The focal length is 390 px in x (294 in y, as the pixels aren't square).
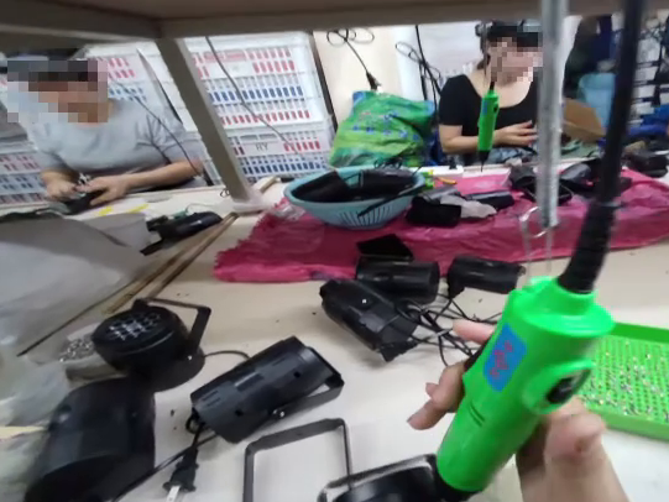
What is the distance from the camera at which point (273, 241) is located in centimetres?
87.5

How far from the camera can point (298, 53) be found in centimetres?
158.8

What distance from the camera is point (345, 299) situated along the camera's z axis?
1.615ft

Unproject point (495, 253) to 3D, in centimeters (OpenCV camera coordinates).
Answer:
(28.5, 0.7, 64.8)

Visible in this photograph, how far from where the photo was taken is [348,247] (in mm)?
802

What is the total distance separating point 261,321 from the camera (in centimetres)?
60.9

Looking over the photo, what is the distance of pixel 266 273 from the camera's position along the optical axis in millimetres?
705

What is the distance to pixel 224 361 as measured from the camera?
0.553m

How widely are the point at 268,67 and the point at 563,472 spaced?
6.250 ft

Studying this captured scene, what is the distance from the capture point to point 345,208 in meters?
0.773

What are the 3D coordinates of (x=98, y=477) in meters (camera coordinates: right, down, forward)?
(-0.179, 0.239, 0.390)

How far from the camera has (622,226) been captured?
61.4cm

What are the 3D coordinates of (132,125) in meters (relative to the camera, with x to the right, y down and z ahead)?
(-0.647, -0.561, 1.481)

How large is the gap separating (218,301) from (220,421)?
32.4 centimetres
